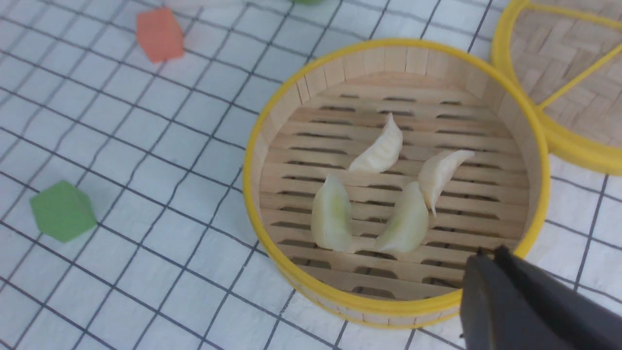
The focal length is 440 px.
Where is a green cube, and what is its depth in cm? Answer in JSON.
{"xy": [63, 213], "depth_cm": 37.7}
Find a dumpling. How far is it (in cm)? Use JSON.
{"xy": [376, 159], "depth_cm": 35.4}
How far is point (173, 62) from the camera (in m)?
0.475
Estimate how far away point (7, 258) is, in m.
0.409
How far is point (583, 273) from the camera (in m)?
0.334
